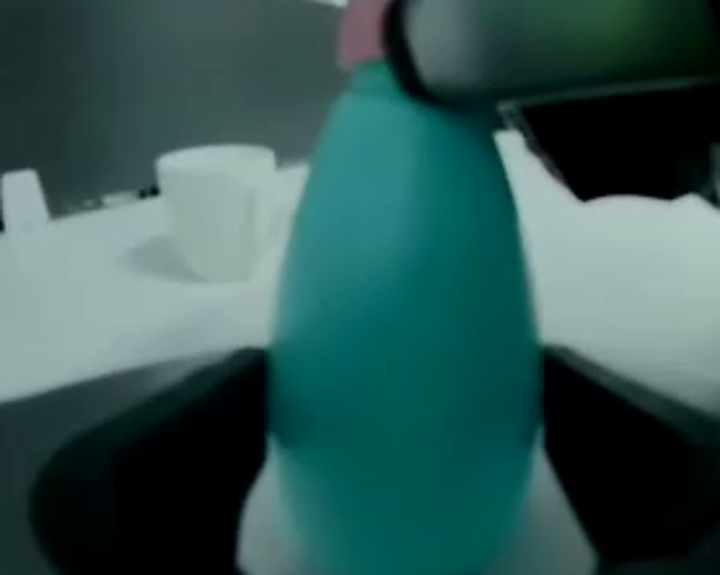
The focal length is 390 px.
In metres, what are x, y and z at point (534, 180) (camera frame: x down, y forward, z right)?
(-0.134, 0.470, 0.232)

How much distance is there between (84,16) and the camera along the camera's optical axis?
0.278 metres

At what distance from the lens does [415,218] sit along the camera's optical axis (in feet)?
0.212

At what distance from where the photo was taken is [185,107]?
0.397 metres

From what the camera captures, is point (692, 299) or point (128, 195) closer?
point (692, 299)

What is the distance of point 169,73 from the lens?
0.366 metres

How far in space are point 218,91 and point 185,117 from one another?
53mm

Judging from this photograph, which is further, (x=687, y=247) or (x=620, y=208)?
(x=620, y=208)

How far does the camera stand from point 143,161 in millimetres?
392

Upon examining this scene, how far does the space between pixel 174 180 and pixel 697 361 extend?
12.12 inches

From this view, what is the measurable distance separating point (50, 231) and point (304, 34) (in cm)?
39.9

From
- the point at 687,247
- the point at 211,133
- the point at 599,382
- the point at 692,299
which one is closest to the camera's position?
the point at 599,382

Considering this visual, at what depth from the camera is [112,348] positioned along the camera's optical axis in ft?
0.658

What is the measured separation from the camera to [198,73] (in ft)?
1.277

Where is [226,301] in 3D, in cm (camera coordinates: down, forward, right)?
(1.1, 24.3, -8.2)

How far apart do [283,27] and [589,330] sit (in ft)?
1.629

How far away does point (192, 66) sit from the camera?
1.249 ft

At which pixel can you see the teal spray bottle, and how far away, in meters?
(402, 348), 0.080 meters
